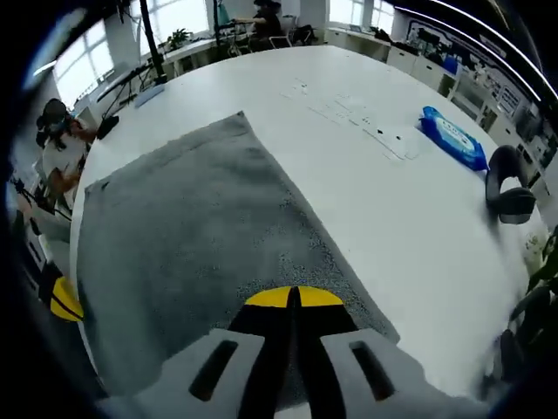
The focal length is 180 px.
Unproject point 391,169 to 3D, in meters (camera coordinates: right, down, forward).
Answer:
(0.134, -0.044, 0.209)

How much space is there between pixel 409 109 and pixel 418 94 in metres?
0.19

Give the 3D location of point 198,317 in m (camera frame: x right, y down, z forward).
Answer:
(-0.077, 0.096, 0.121)

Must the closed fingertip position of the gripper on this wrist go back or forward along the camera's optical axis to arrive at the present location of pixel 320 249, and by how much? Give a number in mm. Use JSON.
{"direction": "forward", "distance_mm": 29}

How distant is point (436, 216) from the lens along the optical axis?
0.17m

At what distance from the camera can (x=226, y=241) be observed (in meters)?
0.16

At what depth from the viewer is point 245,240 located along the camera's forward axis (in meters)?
0.16

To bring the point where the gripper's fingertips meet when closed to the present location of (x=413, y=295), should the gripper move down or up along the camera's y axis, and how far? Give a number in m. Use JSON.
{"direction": "down", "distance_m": 0.031}

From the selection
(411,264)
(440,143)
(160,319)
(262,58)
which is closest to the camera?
(160,319)

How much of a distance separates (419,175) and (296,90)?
282 millimetres

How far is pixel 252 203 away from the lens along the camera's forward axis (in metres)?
0.18

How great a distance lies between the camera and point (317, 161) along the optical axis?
8.41 inches

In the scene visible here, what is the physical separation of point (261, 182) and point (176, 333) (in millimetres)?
177

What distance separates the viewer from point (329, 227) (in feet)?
0.55

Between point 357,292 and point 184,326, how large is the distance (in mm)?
153

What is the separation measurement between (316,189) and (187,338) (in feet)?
0.64

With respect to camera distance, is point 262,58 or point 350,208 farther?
point 262,58

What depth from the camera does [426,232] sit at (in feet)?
0.53

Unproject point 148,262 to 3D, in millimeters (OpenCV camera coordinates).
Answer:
(-145, 60, 144)

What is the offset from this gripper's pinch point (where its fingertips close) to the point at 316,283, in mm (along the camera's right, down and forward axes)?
(12, 10, 14)

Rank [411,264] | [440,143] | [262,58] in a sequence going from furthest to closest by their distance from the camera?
[262,58] → [440,143] → [411,264]

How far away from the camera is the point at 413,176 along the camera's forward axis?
0.672ft

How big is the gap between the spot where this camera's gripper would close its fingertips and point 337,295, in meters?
0.04

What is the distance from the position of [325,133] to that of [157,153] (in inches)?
10.41

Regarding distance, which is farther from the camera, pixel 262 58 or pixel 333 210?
pixel 262 58

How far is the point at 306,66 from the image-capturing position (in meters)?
0.43

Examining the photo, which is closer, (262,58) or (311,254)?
(311,254)
